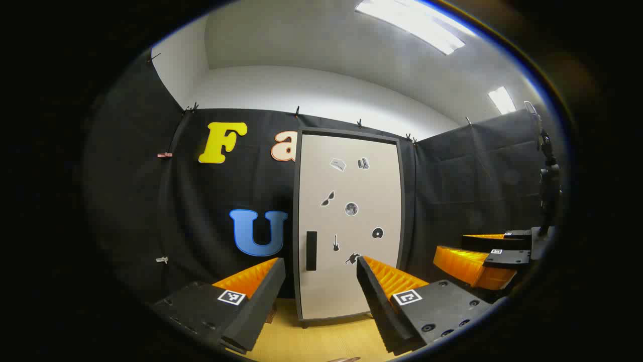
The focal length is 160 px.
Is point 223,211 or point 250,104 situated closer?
point 223,211

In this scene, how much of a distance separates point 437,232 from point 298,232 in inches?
47.83

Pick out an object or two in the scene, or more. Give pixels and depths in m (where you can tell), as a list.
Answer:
- dark vertical handle (311, 250): 0.479 m
- dark stand (547, 191)

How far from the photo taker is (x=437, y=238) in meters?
1.000

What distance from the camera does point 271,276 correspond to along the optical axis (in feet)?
0.357

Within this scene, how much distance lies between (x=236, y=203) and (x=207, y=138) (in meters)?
0.542

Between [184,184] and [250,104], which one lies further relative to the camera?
[250,104]

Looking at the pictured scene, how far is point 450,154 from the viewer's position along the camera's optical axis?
3.382ft

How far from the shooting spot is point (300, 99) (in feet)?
4.571

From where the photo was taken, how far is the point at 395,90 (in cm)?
184.5

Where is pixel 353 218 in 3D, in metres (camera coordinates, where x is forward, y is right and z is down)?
(0.524, 0.115, 0.135)

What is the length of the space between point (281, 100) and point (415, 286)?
1.670 metres

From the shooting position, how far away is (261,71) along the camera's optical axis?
1.406 m

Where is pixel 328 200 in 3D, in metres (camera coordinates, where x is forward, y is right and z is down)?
(0.528, 0.031, 0.062)

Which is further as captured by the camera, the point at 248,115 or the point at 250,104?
the point at 250,104

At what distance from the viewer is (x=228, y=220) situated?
0.813m

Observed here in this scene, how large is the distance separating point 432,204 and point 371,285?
4.659 ft

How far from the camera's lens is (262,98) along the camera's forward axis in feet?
4.255
